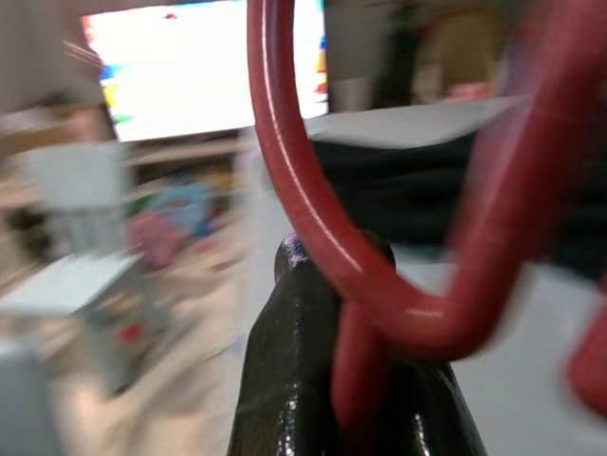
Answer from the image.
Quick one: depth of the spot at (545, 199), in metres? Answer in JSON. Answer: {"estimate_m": 0.046}
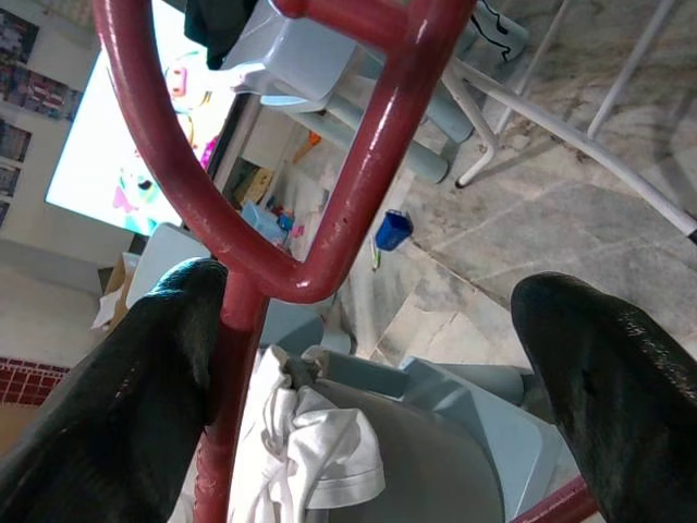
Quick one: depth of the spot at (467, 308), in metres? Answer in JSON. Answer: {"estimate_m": 1.069}
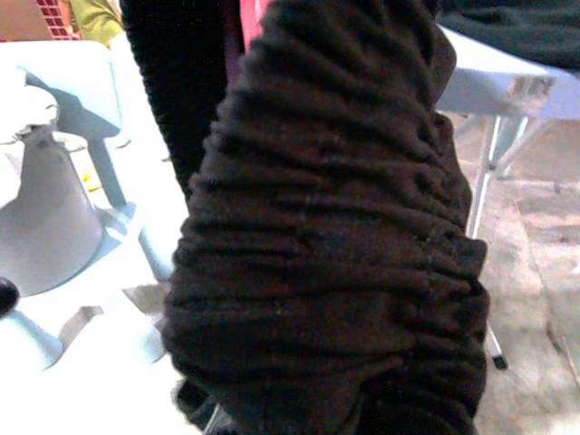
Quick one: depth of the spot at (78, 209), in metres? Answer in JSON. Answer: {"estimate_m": 0.721}
